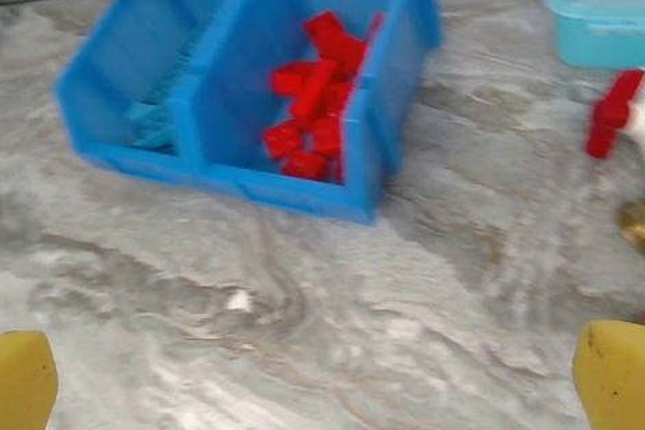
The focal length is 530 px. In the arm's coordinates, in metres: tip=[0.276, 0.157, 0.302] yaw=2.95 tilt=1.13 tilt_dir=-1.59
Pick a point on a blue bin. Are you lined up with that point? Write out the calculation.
Blue bin: at (217, 18)
Spot straight below the gripper: below the picture
Error right in the picture ≈ -0.137 m
Error up in the picture ≈ 0.336 m
Picture right, in the arm's axes = (cos(yaw), sin(yaw)) = (cos(2.95), sin(2.95)) = (-0.982, 0.190)
Picture up, in the arm's axes = (-sin(yaw), cos(yaw)) = (-0.190, -0.982)
Move = error right * picture right + error up * picture up = -0.137 * (-0.982, 0.190) + 0.336 * (-0.190, -0.982) = (0.071, -0.356) m
New position = tip + move = (0.276, 0.157) + (0.071, -0.356) = (0.347, -0.199) m
Distance to move = sqrt(0.071^2 + (-0.356)^2) = 0.363 m
Lined up (within 0.02 m)? 0.363 >= 0.02, so no
